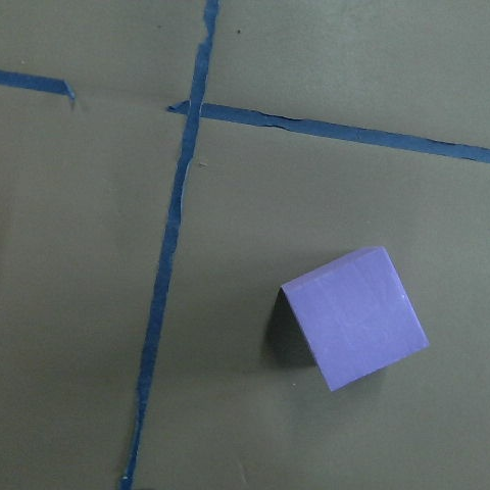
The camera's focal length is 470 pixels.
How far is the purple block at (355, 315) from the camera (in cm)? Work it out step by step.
True size ≈ 6.3 cm
Edge pixels: (331, 263), (380, 367)
Size in pixels = √((380 − 331)² + (367 − 263)²) = 115 px
Distance from the camera = focal length × true size ÷ size in pixels = 470 × 6.3 ÷ 115 = 25.7 cm
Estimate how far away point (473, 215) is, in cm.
32.0
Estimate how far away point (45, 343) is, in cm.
31.8
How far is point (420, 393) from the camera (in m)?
0.317
